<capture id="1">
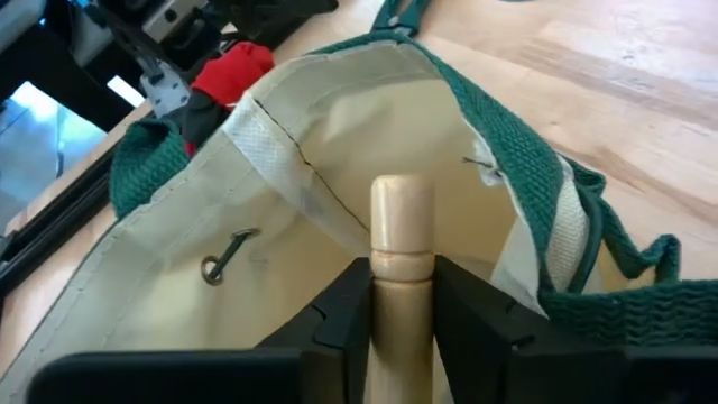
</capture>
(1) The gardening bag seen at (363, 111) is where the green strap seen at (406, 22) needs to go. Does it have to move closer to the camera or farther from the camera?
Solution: closer
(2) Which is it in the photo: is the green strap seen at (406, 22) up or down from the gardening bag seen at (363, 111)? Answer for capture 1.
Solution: up
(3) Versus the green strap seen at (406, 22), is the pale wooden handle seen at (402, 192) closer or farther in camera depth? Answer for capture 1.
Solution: closer
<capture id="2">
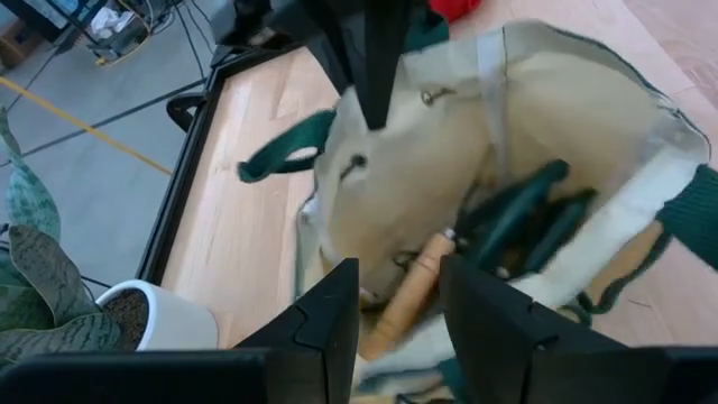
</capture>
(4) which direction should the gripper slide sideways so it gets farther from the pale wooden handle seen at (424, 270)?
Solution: left
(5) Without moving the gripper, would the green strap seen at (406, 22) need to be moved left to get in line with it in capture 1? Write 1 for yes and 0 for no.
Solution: 1
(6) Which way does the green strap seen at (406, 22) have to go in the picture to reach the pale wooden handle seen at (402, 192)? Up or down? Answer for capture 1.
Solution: down
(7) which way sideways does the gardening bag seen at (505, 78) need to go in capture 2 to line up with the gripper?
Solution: left
